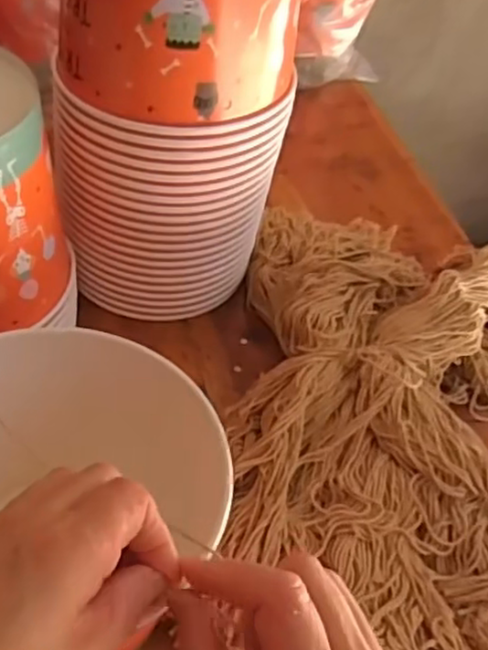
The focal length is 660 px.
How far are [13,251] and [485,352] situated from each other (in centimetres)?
34.7

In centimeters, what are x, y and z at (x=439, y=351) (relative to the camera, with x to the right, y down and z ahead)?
(13.0, 2.3, 48.6)

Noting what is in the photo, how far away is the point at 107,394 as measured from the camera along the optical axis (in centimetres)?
32.8

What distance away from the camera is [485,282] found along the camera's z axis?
0.542 meters

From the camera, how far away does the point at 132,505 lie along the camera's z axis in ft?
0.749

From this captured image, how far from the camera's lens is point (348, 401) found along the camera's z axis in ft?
1.489

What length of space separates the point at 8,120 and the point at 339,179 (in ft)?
1.325

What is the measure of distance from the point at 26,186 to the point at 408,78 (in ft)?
2.643

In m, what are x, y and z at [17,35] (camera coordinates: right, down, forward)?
(-0.225, -0.278, 0.663)

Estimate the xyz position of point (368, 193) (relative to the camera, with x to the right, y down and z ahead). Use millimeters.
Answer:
(115, -120, 697)

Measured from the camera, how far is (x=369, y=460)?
43.0cm

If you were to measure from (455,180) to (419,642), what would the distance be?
3.290 feet

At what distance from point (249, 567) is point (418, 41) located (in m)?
0.956

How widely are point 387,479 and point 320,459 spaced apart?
4.2cm

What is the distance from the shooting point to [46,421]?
0.319m

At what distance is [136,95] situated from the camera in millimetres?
413

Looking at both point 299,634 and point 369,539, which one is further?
point 369,539

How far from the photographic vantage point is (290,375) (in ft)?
1.495

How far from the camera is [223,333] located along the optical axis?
541 mm
